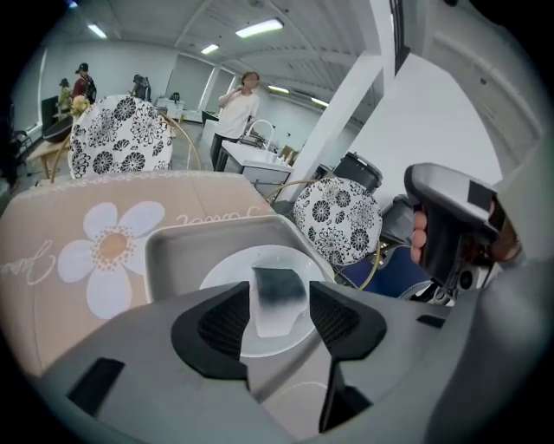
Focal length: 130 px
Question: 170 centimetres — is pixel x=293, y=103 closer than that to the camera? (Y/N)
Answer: N

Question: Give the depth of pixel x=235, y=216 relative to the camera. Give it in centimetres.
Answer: I'd say 24.7 centimetres.

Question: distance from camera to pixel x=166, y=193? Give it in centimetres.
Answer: Pixel x=166, y=193 sits about 19.7 centimetres away.

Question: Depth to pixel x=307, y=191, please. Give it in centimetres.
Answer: Depth: 62.8 centimetres.

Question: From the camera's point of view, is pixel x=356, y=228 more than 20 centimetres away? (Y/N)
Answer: Y

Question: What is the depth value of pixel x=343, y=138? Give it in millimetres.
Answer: Depth: 3805 millimetres.

